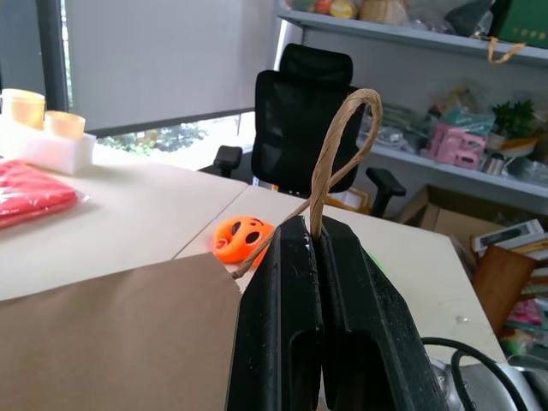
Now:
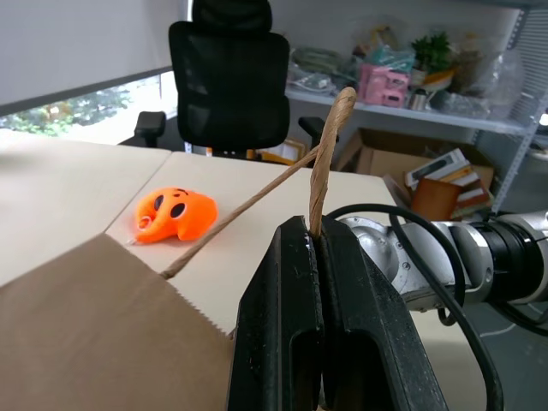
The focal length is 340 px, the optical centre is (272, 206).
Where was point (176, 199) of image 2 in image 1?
[252, 228]
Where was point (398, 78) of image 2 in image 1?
[474, 140]
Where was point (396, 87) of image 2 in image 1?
[472, 149]
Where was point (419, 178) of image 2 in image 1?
[488, 244]
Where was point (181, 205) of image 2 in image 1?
[256, 233]
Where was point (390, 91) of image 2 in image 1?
[465, 152]
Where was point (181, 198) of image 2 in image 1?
[257, 227]
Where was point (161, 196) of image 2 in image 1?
[239, 223]
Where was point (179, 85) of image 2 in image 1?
[258, 125]
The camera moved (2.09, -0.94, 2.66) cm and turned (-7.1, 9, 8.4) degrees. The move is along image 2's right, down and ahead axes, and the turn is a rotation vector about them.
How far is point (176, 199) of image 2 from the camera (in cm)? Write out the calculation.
In image 1: (252, 228)
Lens distortion: small
With the camera's turn undone = (252, 228) rotated by (7.1, -9, -8.4) degrees = (198, 193)
Disparity in x = 198 - 176 = 22 px
Pixels from centre = 198 - 272 = -74 px
Depth = (focal length · move right - pixels from centre · move ahead) / disparity = (340 · 2.09 - (-74) · 2.66) / 22 = (710.6 - (-196.84)) / 22 = 907.44 / 22 = 41.2 cm
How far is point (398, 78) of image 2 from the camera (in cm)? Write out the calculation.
In image 1: (474, 140)
Lens distortion: small
With the camera's turn undone = (474, 140) rotated by (7.1, -9, -8.4) degrees = (399, 77)
Disparity in x = 399 - 398 = 1 px, too small to triangulate
Depth by eye ≈ 136.6 cm
